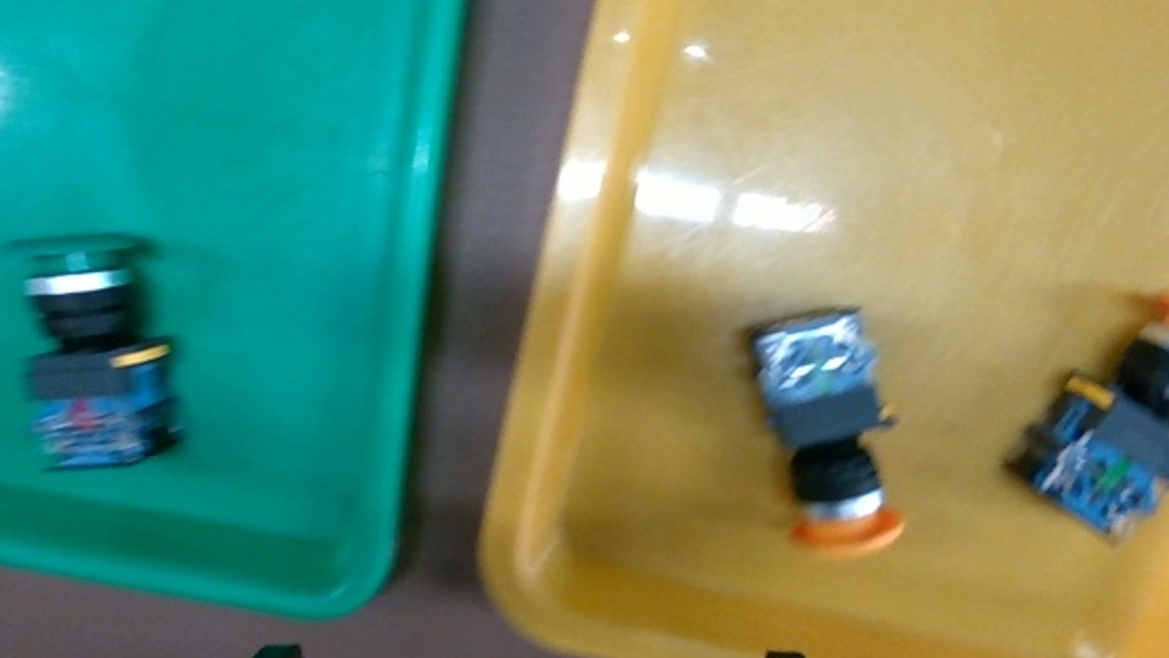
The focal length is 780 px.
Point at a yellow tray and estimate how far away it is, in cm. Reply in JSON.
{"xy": [939, 116], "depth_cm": 25.8}
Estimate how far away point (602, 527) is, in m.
0.289
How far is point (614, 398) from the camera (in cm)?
28.0
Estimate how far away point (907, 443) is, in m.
0.280
